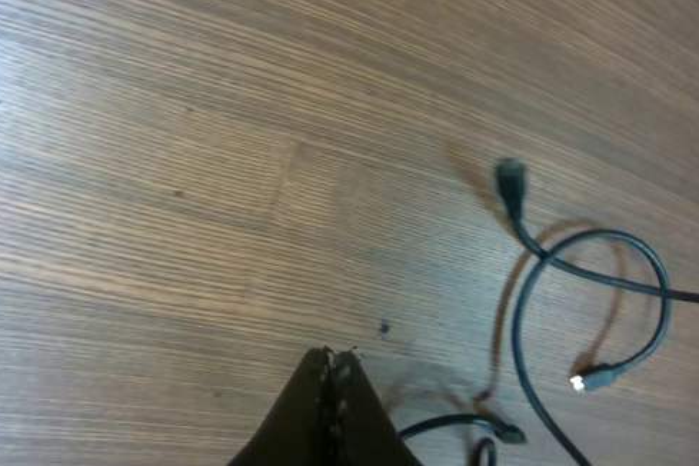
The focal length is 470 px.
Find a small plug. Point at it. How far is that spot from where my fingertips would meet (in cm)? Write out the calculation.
Where the fingertips would meet: pixel (332, 373), depth: about 9.5 cm
Small plug: pixel (509, 170), depth: about 27.8 cm
Forward = object depth - fingertip depth = 27.8 - 9.5 = 18.3 cm
Right of the fingertips: about 10.5 cm
Down from the fingertips: about -5.7 cm
Total distance = sqrt(forward^2 + right^2 + down^2) = sqrt(18.3^2 + 10.5^2 + (-5.7)^2) = 21.9 cm
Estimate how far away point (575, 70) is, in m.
0.283
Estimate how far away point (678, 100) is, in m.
0.313
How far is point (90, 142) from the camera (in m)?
0.207
